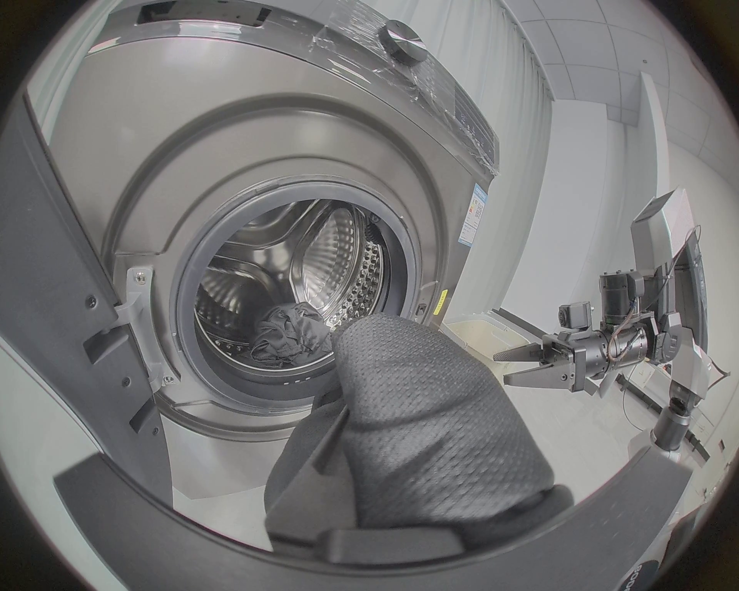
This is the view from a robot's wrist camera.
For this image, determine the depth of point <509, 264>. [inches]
Approx. 72.3 in.
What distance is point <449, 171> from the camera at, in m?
Approx. 0.245 m.
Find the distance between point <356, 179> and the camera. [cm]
Approx. 18.8 cm.
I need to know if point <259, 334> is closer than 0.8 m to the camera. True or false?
True.
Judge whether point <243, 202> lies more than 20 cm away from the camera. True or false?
False.
